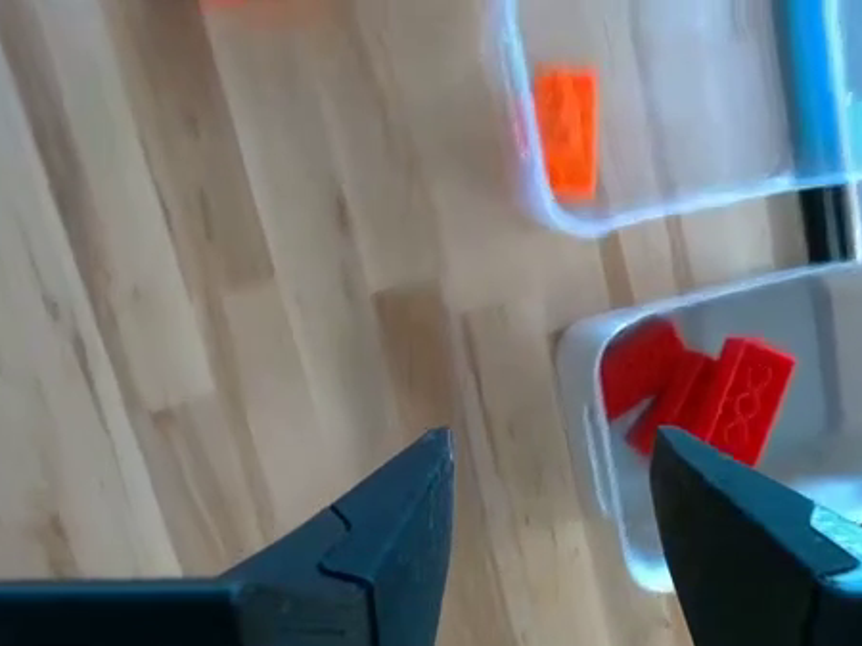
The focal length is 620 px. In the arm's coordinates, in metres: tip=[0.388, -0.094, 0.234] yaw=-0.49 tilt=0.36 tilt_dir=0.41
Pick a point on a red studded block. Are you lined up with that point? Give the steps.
Red studded block: at (673, 405)
Spot straight below the gripper: (420, 346)
Gap right in the image ≈ 0.135 m
Gap up in the image ≈ -0.031 m
Image right, in the arm's axes = (cos(yaw), sin(yaw)) = (cos(-0.49), sin(-0.49)) = (0.882, -0.471)
Image up, in the arm's axes = (-sin(yaw), cos(yaw)) = (0.471, 0.882)
Move = gap right · image right + gap up · image up = 0.135 · (0.882, -0.471) + (-0.031) · (0.471, 0.882) = (0.104, -0.091) m
Goal = tip + move = (0.388, -0.094) + (0.104, -0.091) = (0.492, -0.185) m
Distance to move = √(0.104² + (-0.091)²) = 0.138 m
Lined up (within 0.02 m)? 0.138 ≥ 0.02, so no
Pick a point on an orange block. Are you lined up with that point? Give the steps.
Orange block: at (567, 85)
Spot straight below the gripper: (420, 346)
Gap right in the image ≈ 0.075 m
Gap up in the image ≈ 0.138 m
Image right, in the arm's axes = (cos(yaw), sin(yaw)) = (cos(-0.49), sin(-0.49)) = (0.882, -0.471)
Image up, in the arm's axes = (-sin(yaw), cos(yaw)) = (0.471, 0.882)
Move = gap right · image right + gap up · image up = 0.075 · (0.882, -0.471) + 0.138 · (0.471, 0.882) = (0.131, 0.086) m
Goal = tip + move = (0.388, -0.094) + (0.131, 0.086) = (0.519, -0.008) m
Distance to move = √(0.131² + 0.086²) = 0.157 m
Lined up (within 0.02 m)? 0.157 ≥ 0.02, so no
